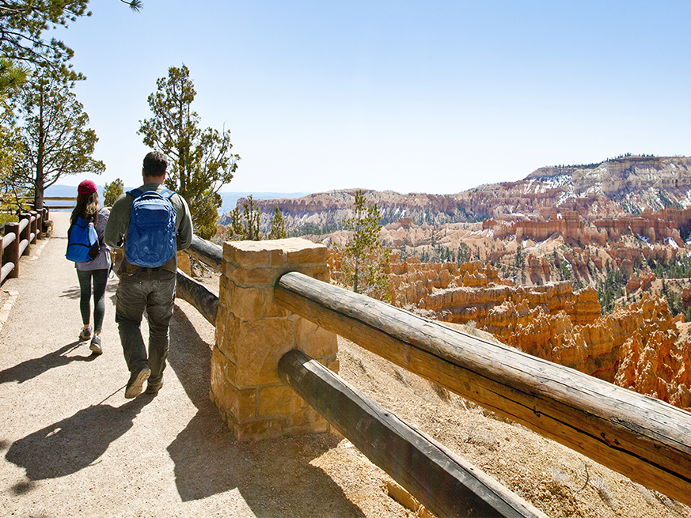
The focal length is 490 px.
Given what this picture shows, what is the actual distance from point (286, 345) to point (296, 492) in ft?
3.11

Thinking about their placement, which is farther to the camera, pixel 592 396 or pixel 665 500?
pixel 665 500

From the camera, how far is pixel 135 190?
11.6 ft

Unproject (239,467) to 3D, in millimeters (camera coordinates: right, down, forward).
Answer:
(-637, 1269, 3008)

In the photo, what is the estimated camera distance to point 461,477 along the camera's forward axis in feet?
6.33

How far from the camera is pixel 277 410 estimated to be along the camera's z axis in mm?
3381

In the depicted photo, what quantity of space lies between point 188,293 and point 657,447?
15.7 feet

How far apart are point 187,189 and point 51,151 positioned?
8206 mm

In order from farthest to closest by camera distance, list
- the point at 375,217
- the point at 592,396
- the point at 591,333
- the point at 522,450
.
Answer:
the point at 591,333 > the point at 375,217 > the point at 522,450 > the point at 592,396

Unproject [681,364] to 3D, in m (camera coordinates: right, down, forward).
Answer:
(15.62, 4.93, 21.34)

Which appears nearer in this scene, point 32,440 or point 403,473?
point 403,473

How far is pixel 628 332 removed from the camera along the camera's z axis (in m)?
28.6

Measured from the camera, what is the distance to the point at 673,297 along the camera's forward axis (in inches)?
2341

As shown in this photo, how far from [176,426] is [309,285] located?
148 centimetres

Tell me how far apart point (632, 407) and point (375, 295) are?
17.0 metres

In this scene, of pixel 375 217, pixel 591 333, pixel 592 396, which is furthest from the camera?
pixel 591 333

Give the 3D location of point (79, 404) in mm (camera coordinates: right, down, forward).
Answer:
(-2008, 1107, 3865)

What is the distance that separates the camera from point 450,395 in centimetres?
811

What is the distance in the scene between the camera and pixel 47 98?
16.6 metres

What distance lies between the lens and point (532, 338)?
2678 centimetres

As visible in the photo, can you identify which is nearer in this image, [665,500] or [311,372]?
[311,372]

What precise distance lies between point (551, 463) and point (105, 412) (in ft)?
10.8

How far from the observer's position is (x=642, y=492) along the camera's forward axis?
3704 millimetres
